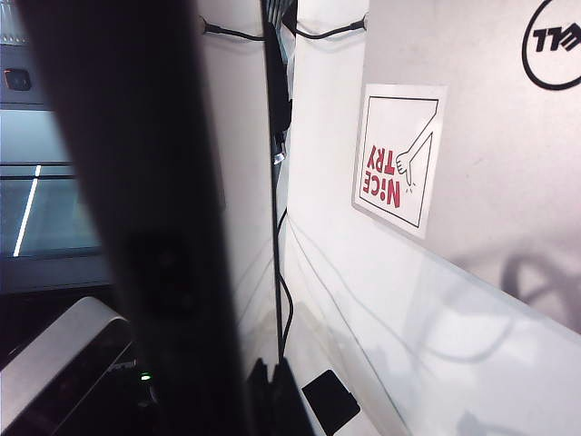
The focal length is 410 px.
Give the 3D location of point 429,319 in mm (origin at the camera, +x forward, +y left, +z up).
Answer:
(281, -91, -70)

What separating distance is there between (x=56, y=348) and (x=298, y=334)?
0.388 metres

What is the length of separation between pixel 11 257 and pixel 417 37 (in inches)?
141.44

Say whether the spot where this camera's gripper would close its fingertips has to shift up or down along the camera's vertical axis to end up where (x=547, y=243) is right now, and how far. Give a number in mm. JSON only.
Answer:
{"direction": "up", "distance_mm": 26}

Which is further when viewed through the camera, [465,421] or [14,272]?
[14,272]

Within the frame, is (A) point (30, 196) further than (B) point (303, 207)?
Yes

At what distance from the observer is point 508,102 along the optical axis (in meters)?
0.190

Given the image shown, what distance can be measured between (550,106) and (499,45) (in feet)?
0.138

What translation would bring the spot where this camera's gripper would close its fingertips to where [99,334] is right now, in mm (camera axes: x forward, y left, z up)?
(80, 74, -13)

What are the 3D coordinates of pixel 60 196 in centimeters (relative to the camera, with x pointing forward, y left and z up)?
(330.4, 187.4, 15.9)

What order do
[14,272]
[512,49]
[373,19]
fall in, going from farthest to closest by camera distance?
[14,272]
[373,19]
[512,49]

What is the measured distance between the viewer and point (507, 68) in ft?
0.622

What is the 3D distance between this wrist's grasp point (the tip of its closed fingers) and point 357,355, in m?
0.309

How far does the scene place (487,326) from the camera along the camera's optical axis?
0.768 ft

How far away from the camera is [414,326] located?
0.298 metres

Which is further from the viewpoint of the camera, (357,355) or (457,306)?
(357,355)

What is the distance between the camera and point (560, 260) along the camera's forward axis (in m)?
0.171

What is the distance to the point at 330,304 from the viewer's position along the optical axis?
43.2 cm

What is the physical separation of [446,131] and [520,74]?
0.168 feet

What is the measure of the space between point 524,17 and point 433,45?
60 millimetres

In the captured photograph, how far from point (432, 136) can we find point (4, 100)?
287.2cm

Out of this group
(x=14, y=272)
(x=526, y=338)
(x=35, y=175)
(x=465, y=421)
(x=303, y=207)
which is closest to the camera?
(x=526, y=338)

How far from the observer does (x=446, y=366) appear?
268 mm

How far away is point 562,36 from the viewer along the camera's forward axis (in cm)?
16.4

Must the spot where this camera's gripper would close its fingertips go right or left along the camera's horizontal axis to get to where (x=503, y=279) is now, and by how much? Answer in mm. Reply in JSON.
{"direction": "right", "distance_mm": 109}

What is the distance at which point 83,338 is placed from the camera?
17.2 centimetres

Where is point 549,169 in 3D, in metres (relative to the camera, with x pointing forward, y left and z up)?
(0.173, -0.106, 0.020)
